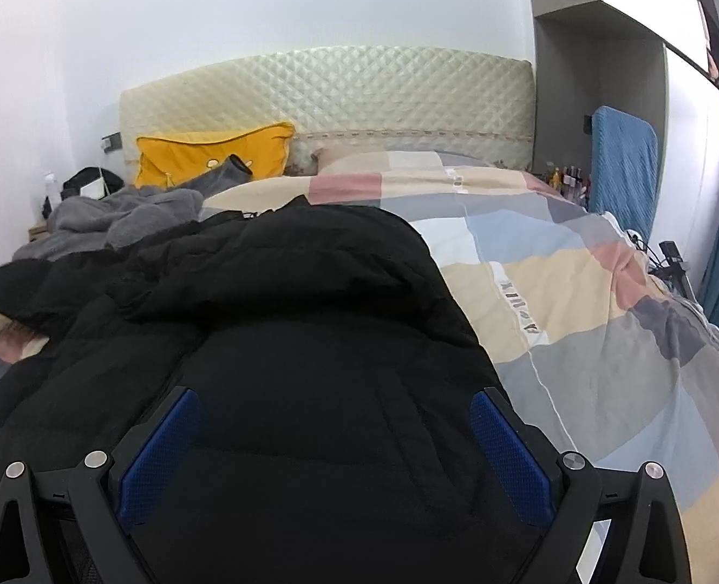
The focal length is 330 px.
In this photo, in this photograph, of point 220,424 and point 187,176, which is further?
point 187,176

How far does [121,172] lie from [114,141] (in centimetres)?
16.9

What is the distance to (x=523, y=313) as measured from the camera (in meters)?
0.410

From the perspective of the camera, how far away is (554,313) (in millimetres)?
407

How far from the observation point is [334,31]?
993 mm

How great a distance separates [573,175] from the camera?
47.56 inches

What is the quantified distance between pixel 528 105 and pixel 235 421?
56.63 inches

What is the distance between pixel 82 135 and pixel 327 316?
178.0 centimetres

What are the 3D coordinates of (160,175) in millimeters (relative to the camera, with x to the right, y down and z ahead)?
(-721, -435, 1009)

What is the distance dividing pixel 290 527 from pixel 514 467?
0.114 meters

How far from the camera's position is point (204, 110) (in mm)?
1051

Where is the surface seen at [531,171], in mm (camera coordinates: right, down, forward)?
(744, -508, 1219)

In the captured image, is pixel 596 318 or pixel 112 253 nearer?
pixel 596 318

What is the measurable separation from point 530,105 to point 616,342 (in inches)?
45.84

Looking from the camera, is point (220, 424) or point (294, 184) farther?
point (294, 184)

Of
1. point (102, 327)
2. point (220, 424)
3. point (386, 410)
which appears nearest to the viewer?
point (220, 424)

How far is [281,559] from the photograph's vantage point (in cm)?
11.3

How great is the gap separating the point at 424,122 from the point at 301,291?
1062mm

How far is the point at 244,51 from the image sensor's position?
1.013 m

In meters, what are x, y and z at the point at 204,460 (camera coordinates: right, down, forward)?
(-0.088, 0.098, 0.159)

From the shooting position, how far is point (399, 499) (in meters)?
0.159

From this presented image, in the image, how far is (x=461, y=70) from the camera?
1.012 metres

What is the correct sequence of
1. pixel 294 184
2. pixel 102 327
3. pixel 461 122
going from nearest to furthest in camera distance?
pixel 102 327 < pixel 294 184 < pixel 461 122
